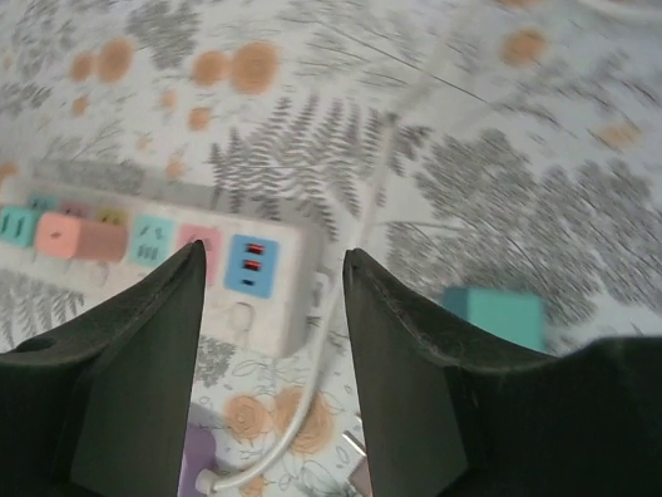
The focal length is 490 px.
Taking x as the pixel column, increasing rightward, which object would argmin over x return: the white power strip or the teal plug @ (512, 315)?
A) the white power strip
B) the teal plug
A
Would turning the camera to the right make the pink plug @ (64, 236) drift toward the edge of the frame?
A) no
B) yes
B
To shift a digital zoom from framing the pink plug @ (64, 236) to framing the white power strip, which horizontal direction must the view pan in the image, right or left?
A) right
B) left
A
